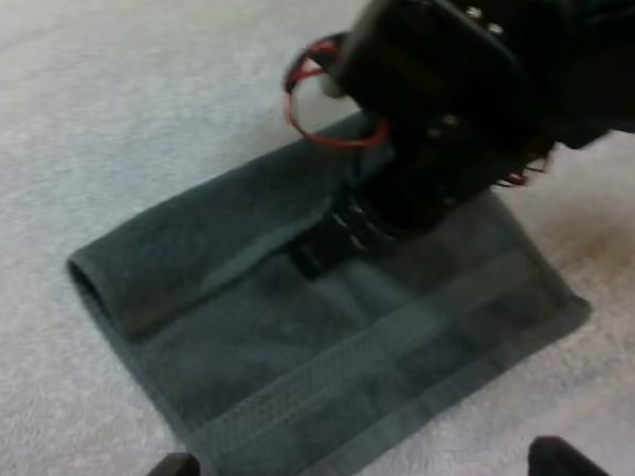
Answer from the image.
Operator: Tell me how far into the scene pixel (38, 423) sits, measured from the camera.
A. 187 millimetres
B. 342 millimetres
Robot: B
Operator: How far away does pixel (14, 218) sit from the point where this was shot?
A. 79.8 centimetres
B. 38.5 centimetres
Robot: B
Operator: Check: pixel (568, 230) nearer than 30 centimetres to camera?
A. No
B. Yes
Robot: A
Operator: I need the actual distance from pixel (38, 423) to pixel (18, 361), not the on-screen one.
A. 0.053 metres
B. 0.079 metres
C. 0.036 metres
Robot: C
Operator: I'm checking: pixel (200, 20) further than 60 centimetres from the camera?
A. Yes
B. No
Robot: B
